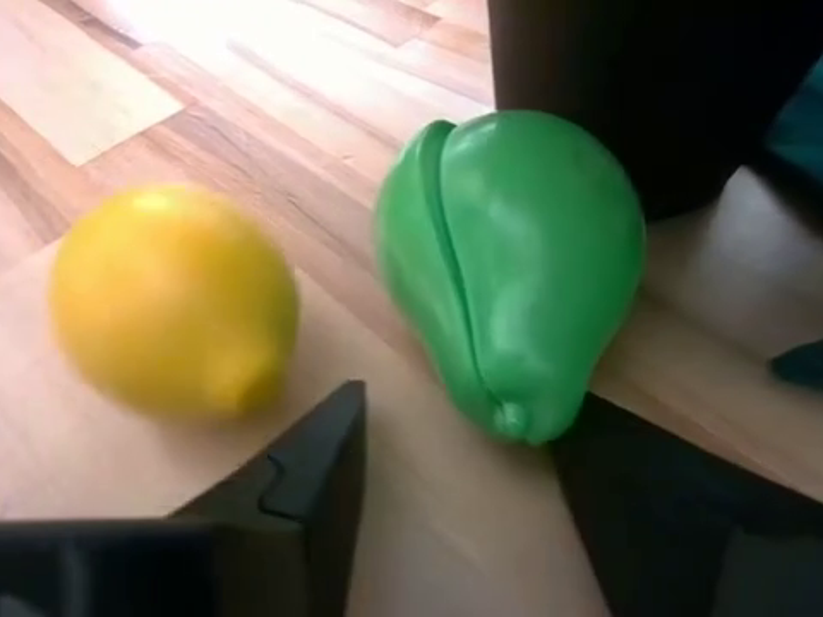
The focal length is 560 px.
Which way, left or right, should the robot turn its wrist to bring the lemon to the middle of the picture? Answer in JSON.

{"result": "left"}

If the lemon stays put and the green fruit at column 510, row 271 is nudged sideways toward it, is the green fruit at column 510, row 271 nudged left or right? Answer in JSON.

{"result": "left"}

